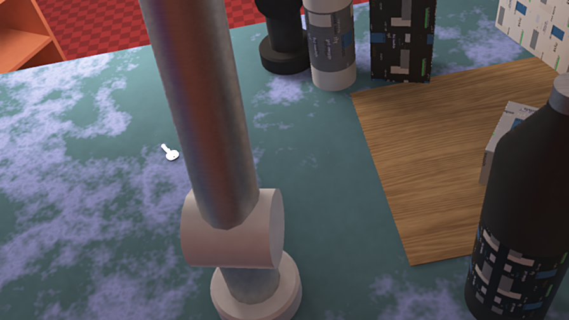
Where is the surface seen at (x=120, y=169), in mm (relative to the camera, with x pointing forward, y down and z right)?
(830, 15, -258)

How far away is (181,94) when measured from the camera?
1.366 feet

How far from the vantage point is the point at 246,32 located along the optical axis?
104.6 cm

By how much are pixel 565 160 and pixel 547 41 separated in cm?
52.8

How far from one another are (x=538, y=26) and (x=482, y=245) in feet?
1.631

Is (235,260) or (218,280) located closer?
(235,260)

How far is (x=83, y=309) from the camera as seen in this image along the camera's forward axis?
665mm

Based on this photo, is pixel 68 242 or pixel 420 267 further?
pixel 68 242

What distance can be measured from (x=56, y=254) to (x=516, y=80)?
0.741 meters

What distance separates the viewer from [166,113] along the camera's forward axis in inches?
35.78

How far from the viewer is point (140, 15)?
2515 mm

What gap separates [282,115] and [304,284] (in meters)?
0.316

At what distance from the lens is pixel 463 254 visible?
64.1 cm

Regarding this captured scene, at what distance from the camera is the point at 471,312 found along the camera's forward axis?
1.938 feet

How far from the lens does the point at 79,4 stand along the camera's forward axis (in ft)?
8.795

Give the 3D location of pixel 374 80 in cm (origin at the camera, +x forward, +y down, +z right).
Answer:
(88.6, -13.4, 15.1)

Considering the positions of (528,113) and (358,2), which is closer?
(528,113)
